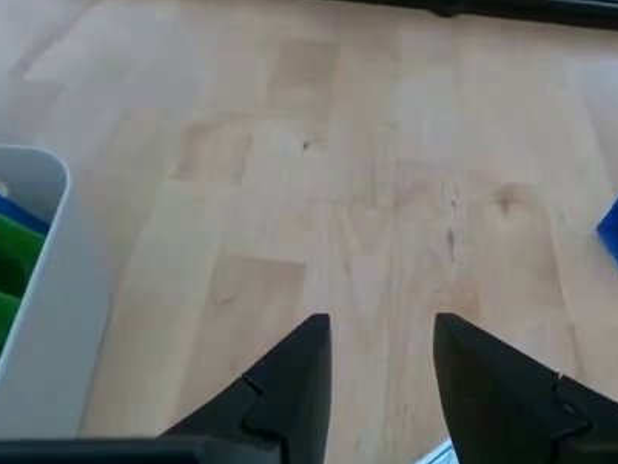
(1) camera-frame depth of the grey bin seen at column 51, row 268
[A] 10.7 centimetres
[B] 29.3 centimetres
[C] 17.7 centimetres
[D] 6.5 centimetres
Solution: [C]
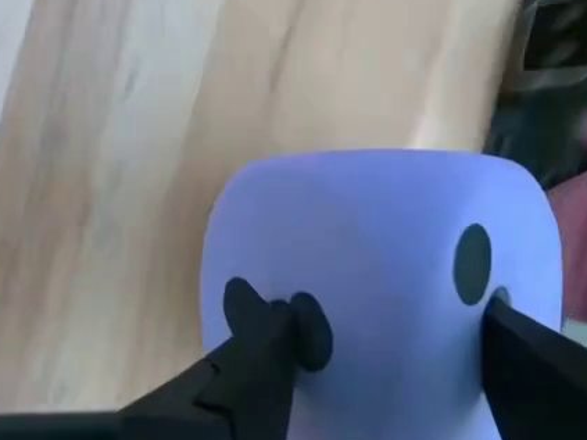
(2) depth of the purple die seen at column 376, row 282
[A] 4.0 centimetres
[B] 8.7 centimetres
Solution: [B]
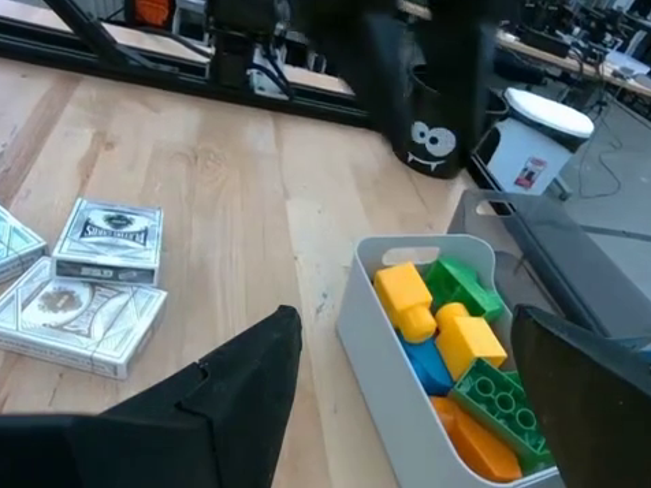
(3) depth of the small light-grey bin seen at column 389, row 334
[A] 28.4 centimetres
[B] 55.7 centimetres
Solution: [A]
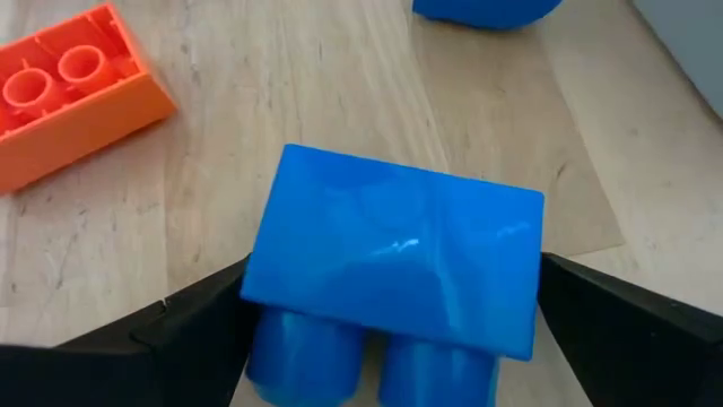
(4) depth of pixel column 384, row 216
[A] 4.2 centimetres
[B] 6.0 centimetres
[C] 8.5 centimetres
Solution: [C]
